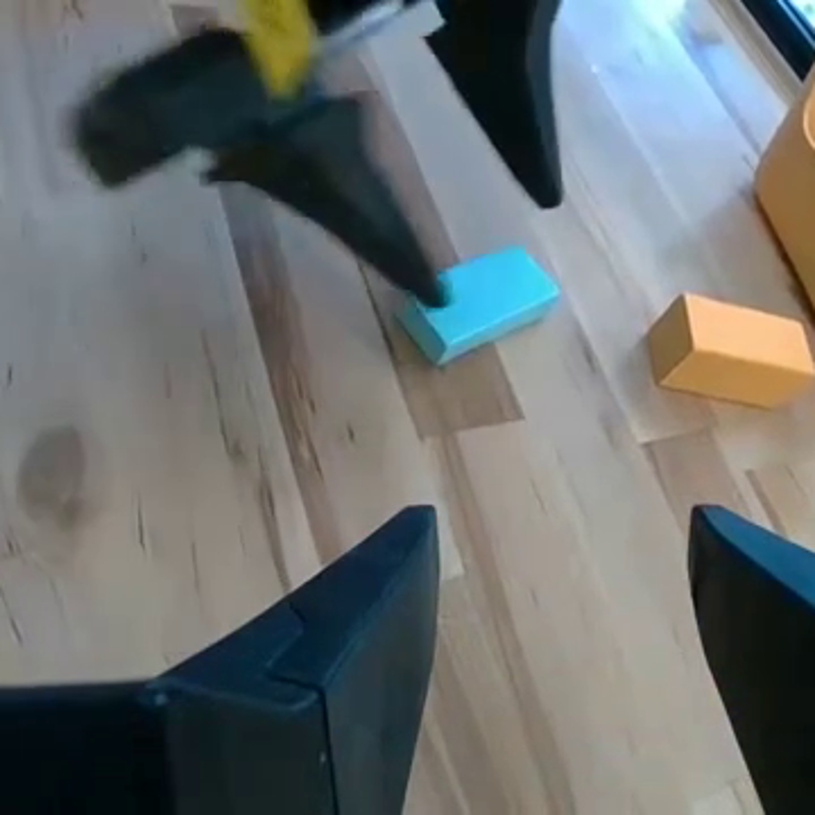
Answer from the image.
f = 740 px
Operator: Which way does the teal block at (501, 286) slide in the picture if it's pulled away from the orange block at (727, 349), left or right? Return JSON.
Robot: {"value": "left"}
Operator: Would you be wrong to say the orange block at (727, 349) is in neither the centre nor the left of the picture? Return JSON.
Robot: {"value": "no"}
